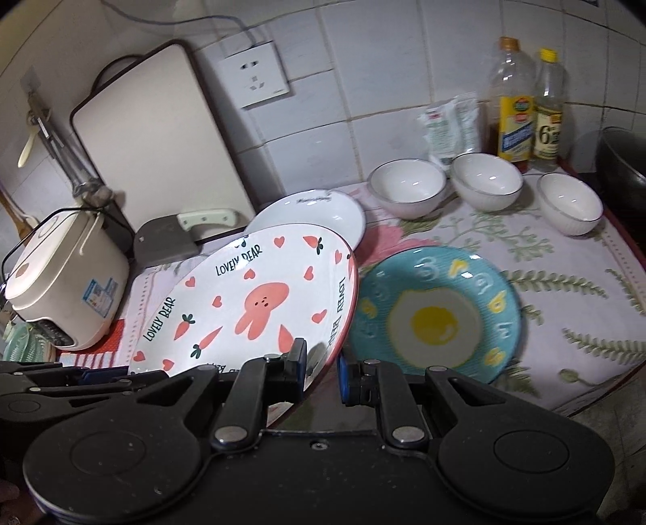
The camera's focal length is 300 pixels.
Query: I'd like the distance from the camera to the desk at (565, 283). Answer in cm. Digits only. Don't guess: give 'n/a' if it isn't shown.
Result: 30.7
Query: The spot at pixel (185, 255) to the spot at pixel (467, 53), how far? Answer in cm. Digits only.
Result: 62.7
Query: Locate a blue egg plate with one point. Don't guess: give 'n/a' if it isn't shown.
Result: (436, 315)
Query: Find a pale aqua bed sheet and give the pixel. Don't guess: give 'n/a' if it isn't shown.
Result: n/a
Query: Give an estimate of the distance between the spot at pixel (251, 219) and the spot at pixel (257, 385). Answer in cm. Digits only.
Result: 48.1
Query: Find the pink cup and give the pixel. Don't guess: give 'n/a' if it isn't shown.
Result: n/a
